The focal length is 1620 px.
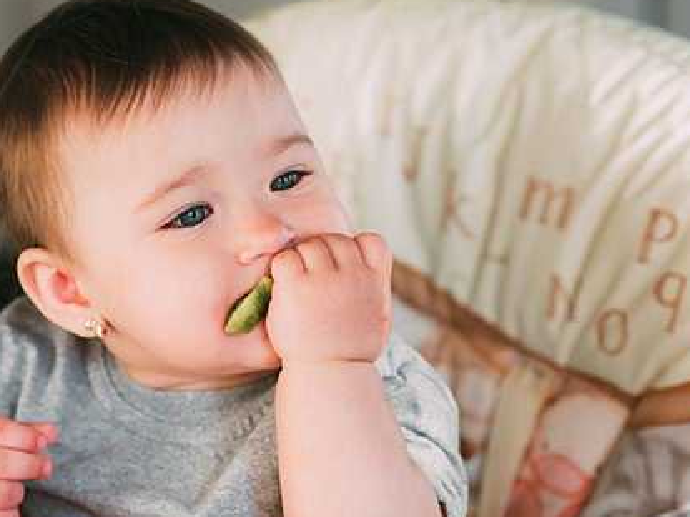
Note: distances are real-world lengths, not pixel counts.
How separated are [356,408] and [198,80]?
0.21 meters

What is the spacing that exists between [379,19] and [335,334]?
48cm

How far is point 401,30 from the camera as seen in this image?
124 centimetres

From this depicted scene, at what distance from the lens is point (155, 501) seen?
97cm

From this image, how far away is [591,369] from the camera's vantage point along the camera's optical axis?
3.67 feet

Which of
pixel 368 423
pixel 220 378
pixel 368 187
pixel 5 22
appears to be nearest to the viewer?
pixel 368 423

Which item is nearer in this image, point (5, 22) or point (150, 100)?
point (150, 100)

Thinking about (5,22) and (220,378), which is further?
(5,22)

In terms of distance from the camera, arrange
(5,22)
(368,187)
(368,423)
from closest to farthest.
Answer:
(368,423)
(368,187)
(5,22)

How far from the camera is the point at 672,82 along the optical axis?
1.12 m

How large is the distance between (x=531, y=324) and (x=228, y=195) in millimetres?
342

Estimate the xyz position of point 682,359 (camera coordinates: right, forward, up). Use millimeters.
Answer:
(217, 1055, -66)

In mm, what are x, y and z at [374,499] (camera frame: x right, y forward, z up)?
(16, 834, -124)

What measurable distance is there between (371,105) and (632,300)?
0.26m

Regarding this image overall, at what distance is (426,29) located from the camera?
48.7 inches

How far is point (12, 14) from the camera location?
2.39 metres

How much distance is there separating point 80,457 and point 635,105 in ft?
1.46

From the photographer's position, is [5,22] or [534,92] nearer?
[534,92]

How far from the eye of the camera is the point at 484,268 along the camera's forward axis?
46.6 inches

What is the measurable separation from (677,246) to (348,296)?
32 cm

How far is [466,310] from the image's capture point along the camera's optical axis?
1.19 meters

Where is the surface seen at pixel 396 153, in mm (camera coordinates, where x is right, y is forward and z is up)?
(38, 1219, 78)

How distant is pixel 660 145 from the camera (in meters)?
1.10
